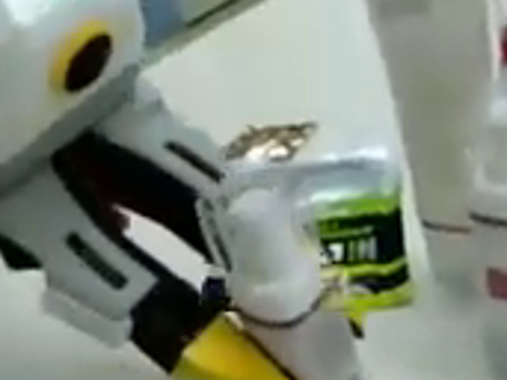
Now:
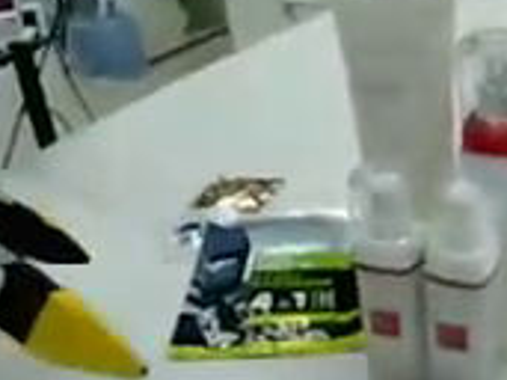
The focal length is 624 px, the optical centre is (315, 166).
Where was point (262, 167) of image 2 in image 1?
[293, 114]
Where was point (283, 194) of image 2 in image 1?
[316, 139]
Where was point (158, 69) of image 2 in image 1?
[195, 29]
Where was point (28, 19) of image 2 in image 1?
out of view
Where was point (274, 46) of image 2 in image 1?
out of view
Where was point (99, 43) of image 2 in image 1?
hidden
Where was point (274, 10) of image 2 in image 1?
out of view
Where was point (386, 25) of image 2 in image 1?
out of view
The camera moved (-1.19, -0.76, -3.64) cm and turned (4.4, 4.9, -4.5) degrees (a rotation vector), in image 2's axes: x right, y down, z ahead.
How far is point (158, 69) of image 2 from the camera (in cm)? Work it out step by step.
In image 1: (195, 29)
Lens distortion: small
With the camera's turn undone = (195, 29) rotated by (-4.4, -4.9, 4.5) degrees = (150, 65)
Shift in x = 150 - 158 = -8 px, too small to triangulate
Estimated depth ≈ 369.6 cm
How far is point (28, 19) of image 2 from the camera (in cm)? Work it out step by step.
In image 1: out of view, so can't triangulate
Estimated depth ≈ 69.3 cm
